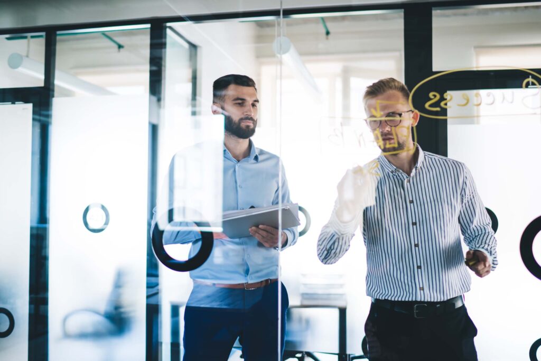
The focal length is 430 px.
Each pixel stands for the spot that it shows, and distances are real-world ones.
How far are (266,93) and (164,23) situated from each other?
709mm

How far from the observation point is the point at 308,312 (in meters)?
2.01

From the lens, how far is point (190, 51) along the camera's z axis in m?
2.23

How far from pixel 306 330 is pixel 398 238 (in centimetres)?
60

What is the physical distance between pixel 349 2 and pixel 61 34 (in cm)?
160

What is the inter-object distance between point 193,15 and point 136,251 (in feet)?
4.18

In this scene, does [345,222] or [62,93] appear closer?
[345,222]

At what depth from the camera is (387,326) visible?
76.8 inches

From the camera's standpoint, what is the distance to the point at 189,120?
2.21 meters

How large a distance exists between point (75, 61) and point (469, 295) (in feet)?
7.71

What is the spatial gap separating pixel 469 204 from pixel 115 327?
1.91 m

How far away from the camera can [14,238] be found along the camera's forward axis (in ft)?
8.23

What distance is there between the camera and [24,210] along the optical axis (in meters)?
2.48

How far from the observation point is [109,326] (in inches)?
93.0

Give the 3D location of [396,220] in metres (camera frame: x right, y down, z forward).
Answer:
(0.57, 0.18, 1.96)

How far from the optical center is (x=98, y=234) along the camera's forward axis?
2.35 m

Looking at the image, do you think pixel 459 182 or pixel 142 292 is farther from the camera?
pixel 142 292

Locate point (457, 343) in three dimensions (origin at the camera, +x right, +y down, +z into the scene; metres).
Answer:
(0.83, 0.72, 1.93)

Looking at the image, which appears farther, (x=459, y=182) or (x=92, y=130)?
(x=92, y=130)

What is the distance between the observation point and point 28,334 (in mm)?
2502

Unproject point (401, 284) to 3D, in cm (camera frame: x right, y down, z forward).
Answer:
(59, 46, 194)
